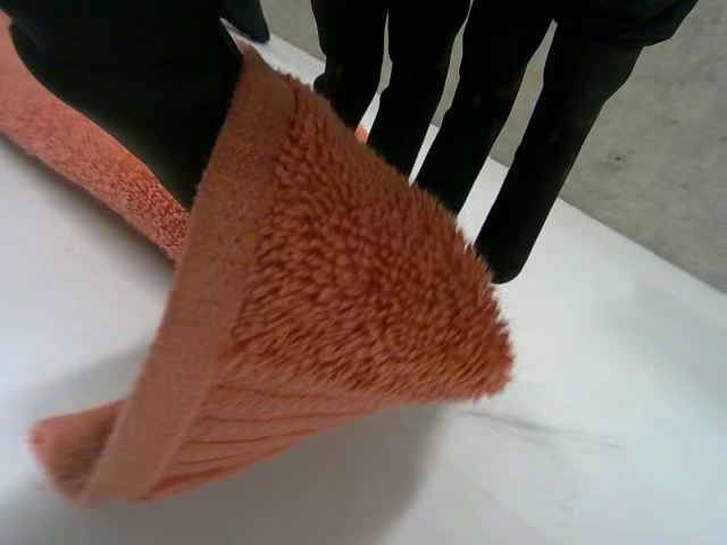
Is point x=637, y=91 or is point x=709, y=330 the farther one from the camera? Point x=637, y=91 lies farther out.
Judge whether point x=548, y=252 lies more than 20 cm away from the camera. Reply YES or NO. YES
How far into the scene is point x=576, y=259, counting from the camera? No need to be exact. The depth is 38 cm.
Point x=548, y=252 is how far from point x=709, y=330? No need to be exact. 15 cm or so.
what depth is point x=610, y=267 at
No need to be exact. That's 41 cm.
